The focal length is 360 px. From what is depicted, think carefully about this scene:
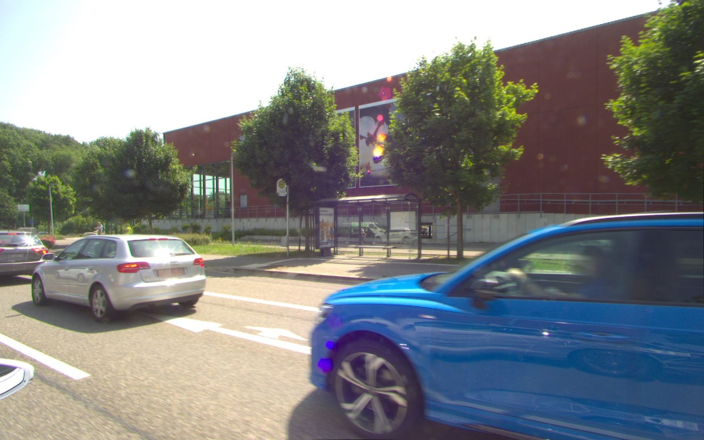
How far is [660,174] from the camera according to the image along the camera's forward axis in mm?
9694

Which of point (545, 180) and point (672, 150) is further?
point (545, 180)

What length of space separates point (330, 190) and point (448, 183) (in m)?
5.78

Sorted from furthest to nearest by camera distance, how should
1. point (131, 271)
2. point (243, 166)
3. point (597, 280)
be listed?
point (243, 166) > point (131, 271) > point (597, 280)

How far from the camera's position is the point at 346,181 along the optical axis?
17.6 m

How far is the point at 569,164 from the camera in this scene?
21449 millimetres

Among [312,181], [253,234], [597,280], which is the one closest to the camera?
[597,280]

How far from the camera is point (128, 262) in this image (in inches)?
231

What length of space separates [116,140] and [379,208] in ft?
72.5

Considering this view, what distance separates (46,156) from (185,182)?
237ft

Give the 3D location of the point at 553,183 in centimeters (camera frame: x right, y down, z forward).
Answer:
(1226, -255, 2191)

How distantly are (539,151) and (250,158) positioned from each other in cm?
1739

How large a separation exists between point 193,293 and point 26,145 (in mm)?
96180

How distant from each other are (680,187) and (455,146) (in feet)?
20.4

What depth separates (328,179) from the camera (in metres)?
16.3

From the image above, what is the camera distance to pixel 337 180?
17.3 m

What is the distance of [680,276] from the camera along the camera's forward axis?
183 centimetres

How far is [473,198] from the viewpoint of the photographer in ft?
43.2

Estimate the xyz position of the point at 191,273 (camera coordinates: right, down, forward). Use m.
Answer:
(-2.95, 0.82, 6.59)

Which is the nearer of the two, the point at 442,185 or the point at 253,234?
the point at 442,185

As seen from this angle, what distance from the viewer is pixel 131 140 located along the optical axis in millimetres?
24715

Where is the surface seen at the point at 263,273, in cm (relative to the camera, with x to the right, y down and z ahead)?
(-304, 152, 1227)

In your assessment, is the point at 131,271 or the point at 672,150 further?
the point at 672,150
